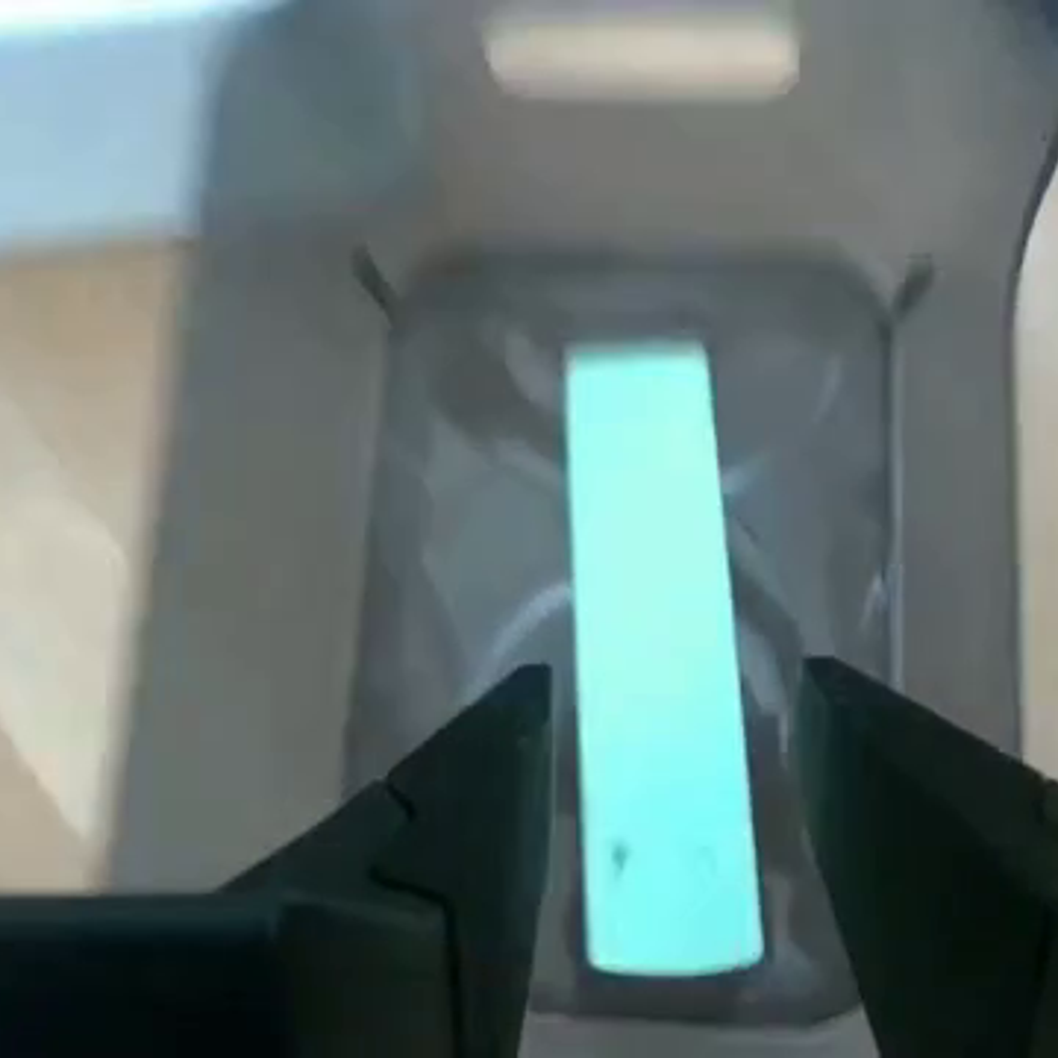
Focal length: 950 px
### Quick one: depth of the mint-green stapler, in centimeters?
16.5 centimetres

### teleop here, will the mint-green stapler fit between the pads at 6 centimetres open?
yes

